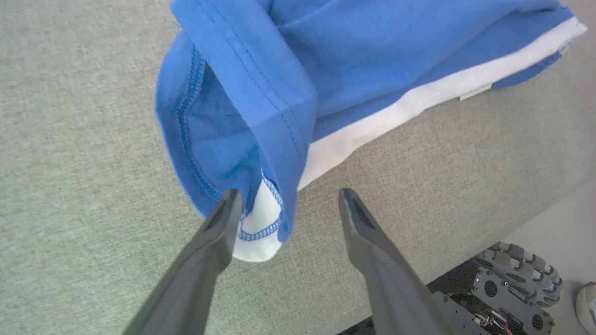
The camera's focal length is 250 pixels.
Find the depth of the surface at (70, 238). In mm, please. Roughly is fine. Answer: 125 mm
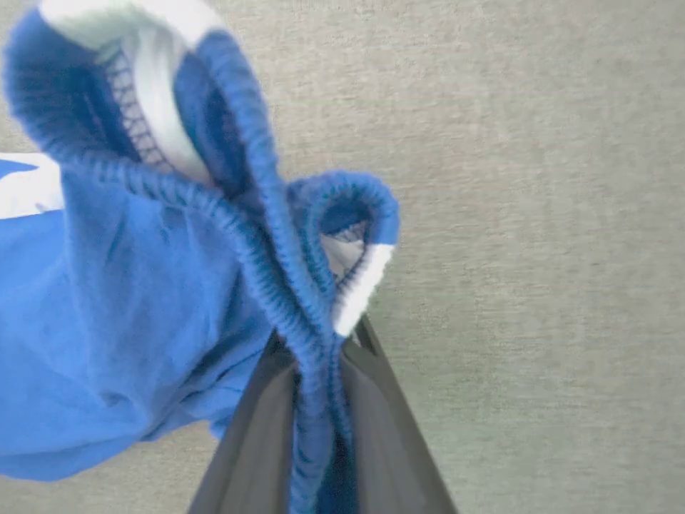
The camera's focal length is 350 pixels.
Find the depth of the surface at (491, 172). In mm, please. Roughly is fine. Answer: 158 mm
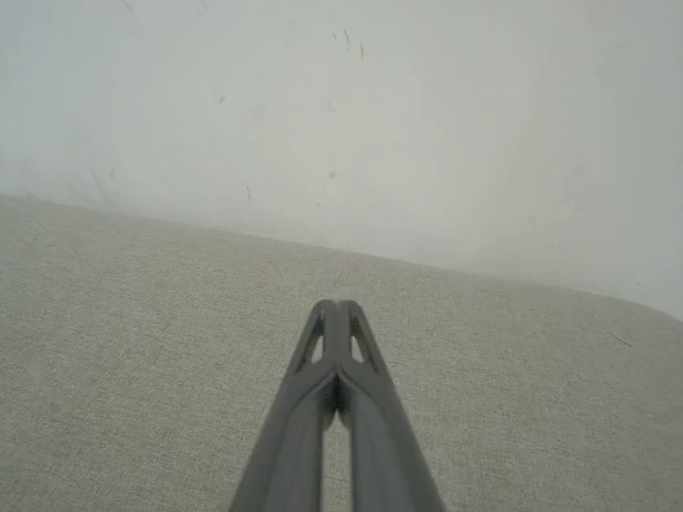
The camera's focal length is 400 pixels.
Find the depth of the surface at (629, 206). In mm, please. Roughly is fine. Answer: 482 mm
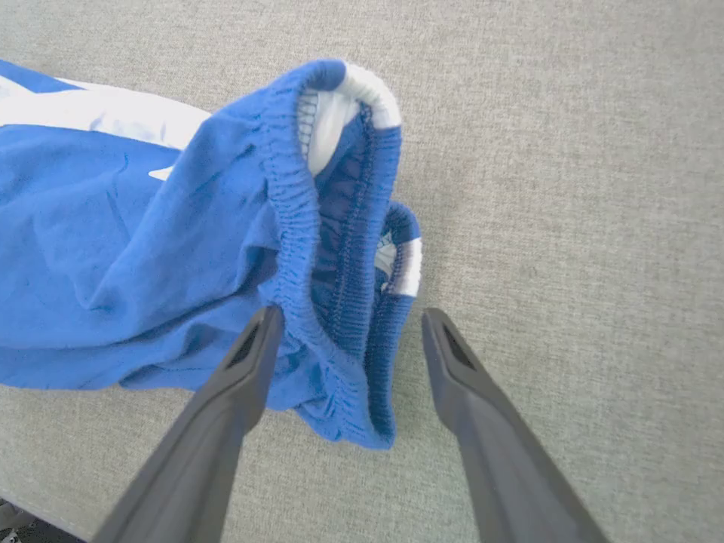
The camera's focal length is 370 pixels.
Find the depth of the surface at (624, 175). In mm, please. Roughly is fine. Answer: 159 mm
